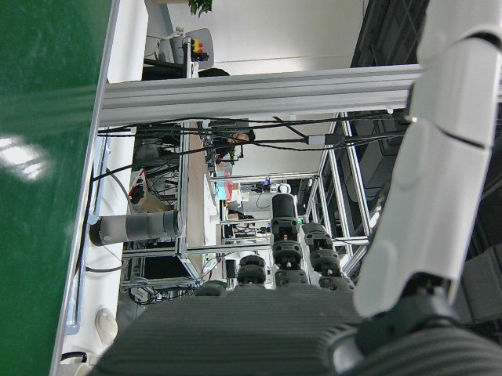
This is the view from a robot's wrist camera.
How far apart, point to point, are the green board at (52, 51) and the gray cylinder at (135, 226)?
72.5 centimetres
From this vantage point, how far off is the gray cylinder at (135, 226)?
94.7 centimetres
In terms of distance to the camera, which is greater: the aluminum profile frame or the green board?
The aluminum profile frame
